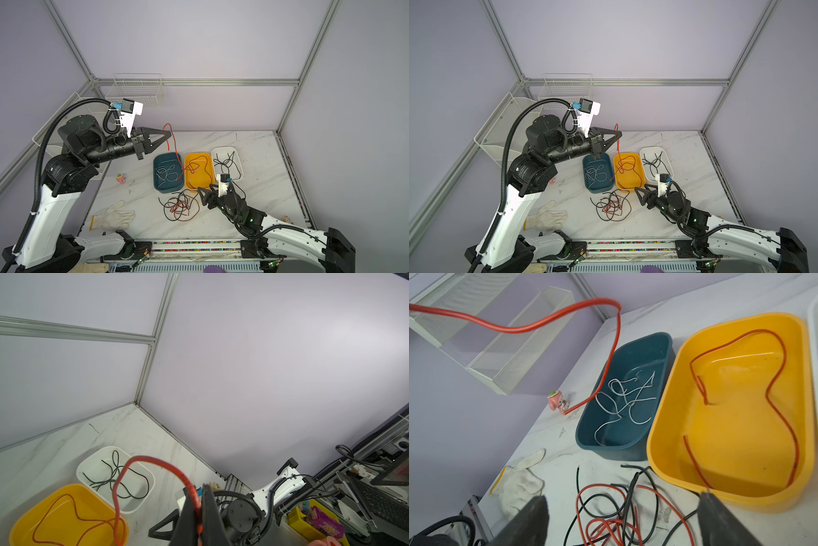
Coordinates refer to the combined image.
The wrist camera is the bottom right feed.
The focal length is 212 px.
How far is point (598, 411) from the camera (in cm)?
43.1
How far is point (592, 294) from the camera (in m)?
0.84
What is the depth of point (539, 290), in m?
0.69
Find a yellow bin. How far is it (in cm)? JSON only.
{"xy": [652, 448], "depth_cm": 26.8}
